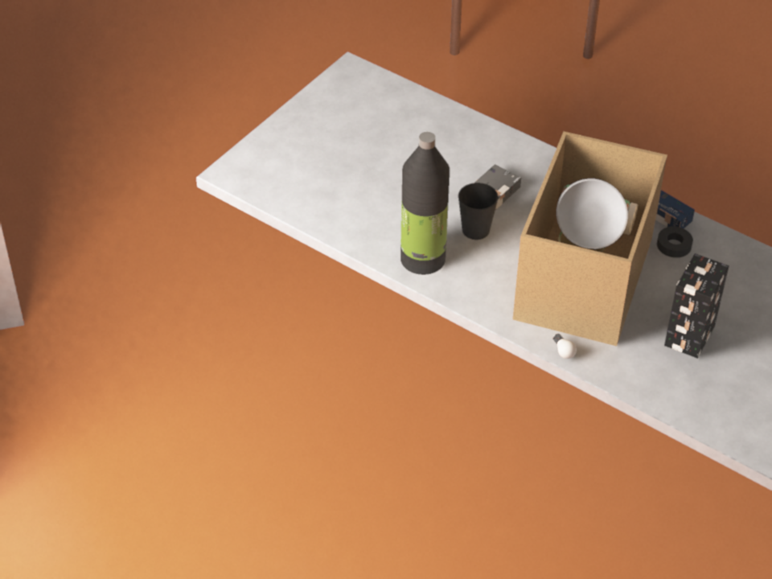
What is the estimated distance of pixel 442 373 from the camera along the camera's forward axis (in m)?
3.68

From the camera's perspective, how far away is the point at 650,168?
9.767ft

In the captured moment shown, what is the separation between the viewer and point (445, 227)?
298.2 cm

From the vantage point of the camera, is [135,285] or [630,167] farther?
[135,285]

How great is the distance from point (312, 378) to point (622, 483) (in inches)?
29.54

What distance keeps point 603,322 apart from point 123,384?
1.27 meters

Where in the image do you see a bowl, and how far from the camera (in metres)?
(592, 213), 2.924 metres

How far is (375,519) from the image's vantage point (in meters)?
3.39

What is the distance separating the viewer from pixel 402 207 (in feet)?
9.68

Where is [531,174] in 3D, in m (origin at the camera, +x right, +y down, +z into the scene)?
(0.299, -0.237, 3.237)

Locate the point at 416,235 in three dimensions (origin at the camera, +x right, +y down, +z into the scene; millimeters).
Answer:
(58, -102, 2962)

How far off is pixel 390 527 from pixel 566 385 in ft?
1.88

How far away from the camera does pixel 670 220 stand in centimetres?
311.5

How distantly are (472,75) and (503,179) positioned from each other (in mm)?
1308

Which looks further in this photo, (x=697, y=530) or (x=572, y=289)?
(x=697, y=530)

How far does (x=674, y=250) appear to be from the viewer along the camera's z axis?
306.0 cm

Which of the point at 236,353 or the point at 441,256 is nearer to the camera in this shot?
the point at 441,256

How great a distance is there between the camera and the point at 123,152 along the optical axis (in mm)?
4201

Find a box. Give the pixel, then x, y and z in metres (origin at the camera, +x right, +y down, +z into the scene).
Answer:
(696, 305), at (0.551, 0.028, 2.805)
